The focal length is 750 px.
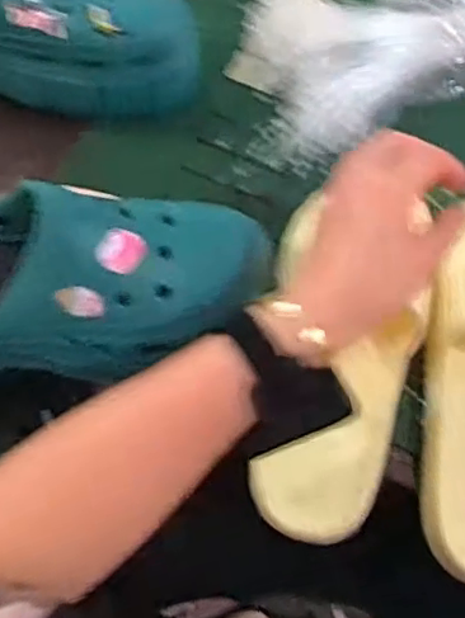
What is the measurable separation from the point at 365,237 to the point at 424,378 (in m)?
0.16

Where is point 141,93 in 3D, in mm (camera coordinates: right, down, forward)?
(-69, -166, 575)

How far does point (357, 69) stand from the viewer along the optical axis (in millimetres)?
589

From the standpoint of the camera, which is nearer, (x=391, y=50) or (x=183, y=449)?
(x=183, y=449)

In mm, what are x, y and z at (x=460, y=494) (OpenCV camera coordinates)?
(152, 123, 500)

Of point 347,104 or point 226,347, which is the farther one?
point 347,104

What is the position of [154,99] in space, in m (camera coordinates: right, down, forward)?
(-0.060, -0.162, 0.578)

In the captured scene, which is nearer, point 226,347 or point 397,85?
point 226,347

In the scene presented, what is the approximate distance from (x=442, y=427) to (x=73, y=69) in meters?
0.37

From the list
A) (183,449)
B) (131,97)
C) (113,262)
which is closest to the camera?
(183,449)

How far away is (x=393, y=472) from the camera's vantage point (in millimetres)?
545

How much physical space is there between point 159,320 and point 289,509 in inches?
5.80

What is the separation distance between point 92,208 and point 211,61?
0.679ft

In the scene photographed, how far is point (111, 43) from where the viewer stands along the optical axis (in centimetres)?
54.9

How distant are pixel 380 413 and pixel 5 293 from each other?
25.8cm

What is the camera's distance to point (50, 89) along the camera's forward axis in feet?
1.85

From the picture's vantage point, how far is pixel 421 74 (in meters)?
0.59

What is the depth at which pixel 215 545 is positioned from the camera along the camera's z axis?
0.60 metres

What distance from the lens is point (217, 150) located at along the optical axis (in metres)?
0.59

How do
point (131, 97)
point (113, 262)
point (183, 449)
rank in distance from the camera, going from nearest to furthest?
point (183, 449) → point (113, 262) → point (131, 97)

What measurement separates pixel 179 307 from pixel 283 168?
0.560ft

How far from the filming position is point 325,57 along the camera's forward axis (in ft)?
1.92

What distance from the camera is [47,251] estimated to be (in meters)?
0.47
